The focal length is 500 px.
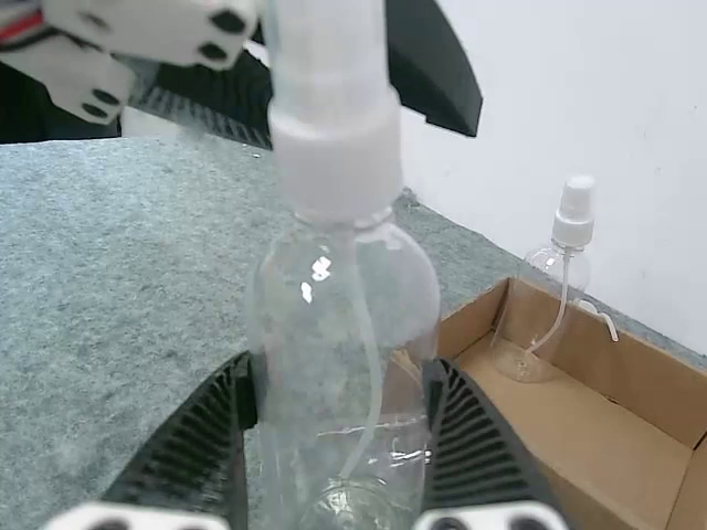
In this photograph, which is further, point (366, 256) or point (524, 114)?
point (524, 114)

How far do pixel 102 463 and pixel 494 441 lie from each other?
0.226 metres

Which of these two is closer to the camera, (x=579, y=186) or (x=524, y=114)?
(x=579, y=186)

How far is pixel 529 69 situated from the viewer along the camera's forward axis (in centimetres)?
51.8

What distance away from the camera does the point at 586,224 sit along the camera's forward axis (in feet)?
1.069

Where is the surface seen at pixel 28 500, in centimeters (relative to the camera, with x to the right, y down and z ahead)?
(-14.8, 10.4, 21.9)

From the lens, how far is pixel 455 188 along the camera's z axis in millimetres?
621

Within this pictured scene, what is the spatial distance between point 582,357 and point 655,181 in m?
0.202

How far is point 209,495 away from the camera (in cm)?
8.4

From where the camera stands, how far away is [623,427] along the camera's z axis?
1.142 ft

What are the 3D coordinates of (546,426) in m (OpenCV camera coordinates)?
(0.126, 0.111, 0.344)

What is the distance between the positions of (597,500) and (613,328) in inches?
6.28

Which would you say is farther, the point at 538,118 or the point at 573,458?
the point at 538,118

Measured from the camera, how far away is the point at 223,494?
0.279 feet

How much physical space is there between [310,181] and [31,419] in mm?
259

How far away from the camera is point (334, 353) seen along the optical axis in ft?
0.338

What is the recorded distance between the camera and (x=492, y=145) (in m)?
0.571

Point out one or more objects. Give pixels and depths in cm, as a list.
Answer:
- capped bottle (331, 287): 9.7 cm
- box (651, 382): 34.6 cm
